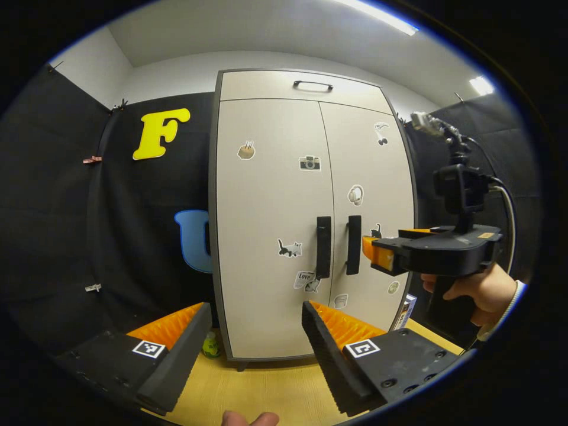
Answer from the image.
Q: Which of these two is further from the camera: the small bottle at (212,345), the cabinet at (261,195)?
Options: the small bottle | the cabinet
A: the small bottle
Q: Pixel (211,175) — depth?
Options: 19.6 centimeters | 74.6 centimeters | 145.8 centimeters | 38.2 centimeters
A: 38.2 centimeters
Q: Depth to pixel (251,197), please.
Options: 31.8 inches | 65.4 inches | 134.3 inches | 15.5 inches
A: 15.5 inches
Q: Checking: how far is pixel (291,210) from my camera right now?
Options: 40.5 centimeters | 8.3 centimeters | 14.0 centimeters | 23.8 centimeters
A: 40.5 centimeters
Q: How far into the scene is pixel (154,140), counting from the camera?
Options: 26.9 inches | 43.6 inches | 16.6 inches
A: 26.9 inches
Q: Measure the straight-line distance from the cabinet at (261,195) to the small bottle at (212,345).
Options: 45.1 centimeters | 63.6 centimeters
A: 63.6 centimeters
